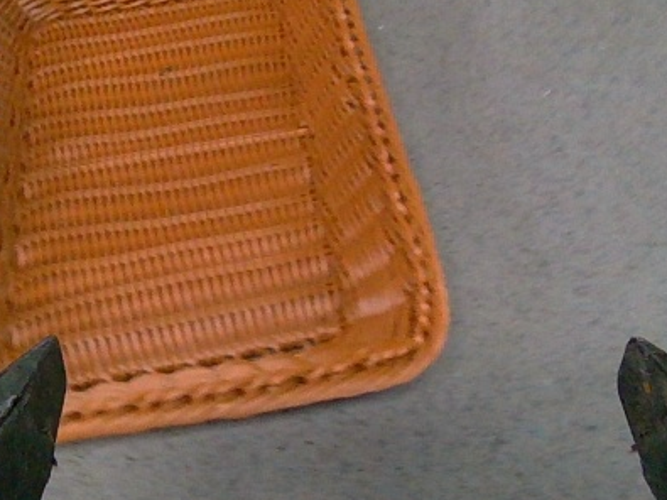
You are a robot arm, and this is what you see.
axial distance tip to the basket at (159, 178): 27.1 centimetres
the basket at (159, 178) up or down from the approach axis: down
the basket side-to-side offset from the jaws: left by 7.6 centimetres
